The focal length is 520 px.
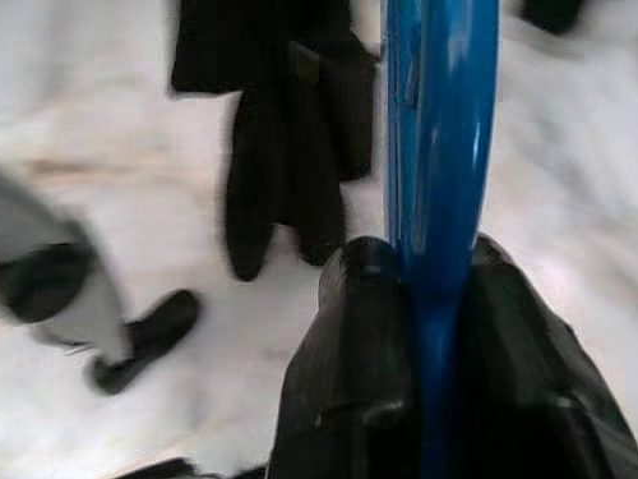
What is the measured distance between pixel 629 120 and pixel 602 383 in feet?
3.285

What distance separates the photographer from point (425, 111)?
0.062 meters

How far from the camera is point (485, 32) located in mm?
61

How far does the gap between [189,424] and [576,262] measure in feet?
2.135

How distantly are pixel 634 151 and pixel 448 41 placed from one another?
0.973 metres

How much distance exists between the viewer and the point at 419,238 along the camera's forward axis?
0.213ft

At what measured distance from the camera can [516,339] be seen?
0.194 feet

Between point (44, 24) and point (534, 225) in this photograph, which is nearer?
point (534, 225)

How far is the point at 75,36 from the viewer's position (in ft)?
3.525

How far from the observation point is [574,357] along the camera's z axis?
0.060m

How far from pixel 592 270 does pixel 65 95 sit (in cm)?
98.9

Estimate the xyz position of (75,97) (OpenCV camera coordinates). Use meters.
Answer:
(-0.454, -0.264, 0.990)

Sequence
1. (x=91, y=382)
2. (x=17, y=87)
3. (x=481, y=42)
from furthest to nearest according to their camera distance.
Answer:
(x=17, y=87) → (x=91, y=382) → (x=481, y=42)

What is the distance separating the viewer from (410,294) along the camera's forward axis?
70 mm

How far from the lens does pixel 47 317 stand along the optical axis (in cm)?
45.0

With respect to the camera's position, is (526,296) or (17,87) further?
(17,87)

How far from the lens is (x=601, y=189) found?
0.848 metres

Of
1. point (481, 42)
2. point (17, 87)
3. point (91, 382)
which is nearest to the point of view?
point (481, 42)

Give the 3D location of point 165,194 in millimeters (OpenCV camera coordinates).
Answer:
(-257, -74, 880)

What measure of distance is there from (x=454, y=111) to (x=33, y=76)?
1.161 meters

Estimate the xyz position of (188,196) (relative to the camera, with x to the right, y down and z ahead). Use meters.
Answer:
(-0.218, -0.072, 0.876)

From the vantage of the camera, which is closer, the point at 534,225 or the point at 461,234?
the point at 461,234

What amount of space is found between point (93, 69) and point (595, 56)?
3.132 feet
